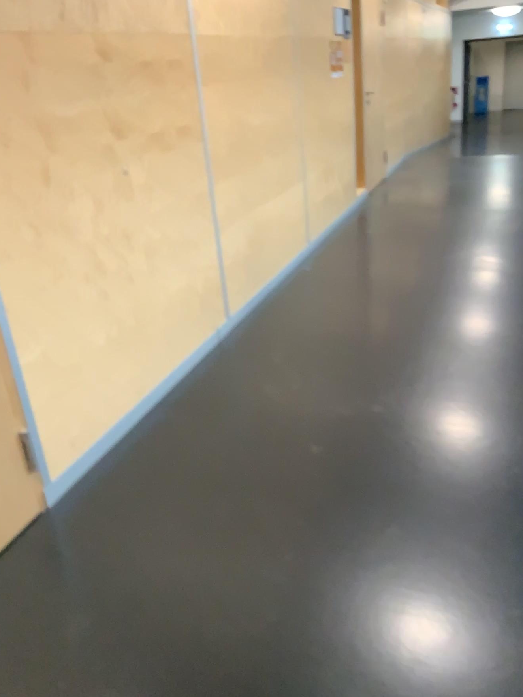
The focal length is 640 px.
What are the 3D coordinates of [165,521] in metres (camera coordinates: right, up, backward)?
(-0.33, -0.59, -2.19)

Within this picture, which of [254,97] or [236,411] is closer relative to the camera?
[236,411]

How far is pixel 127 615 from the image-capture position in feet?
5.97

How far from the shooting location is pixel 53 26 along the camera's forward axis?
2122 millimetres

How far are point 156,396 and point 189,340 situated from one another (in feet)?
1.27

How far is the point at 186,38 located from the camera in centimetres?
295

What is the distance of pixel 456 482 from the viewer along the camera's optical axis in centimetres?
221

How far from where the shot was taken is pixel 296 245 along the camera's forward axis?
4683 millimetres

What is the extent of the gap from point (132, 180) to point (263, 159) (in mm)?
1495

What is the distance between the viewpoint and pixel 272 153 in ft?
13.3

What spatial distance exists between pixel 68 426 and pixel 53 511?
1.00ft

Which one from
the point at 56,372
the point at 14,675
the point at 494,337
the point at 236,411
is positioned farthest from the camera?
the point at 494,337

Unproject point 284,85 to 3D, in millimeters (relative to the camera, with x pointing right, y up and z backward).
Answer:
(150, 1744, -4178)

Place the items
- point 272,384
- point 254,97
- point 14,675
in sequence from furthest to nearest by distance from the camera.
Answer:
1. point 254,97
2. point 272,384
3. point 14,675

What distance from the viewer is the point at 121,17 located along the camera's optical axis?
8.10 feet

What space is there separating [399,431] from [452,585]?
836 millimetres

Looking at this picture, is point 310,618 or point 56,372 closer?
point 310,618

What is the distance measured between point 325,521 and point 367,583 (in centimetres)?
30

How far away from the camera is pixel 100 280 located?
8.13ft

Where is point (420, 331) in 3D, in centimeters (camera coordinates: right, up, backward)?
(87, 9, -346)

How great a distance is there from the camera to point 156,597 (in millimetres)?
1869

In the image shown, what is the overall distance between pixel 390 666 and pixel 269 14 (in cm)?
365
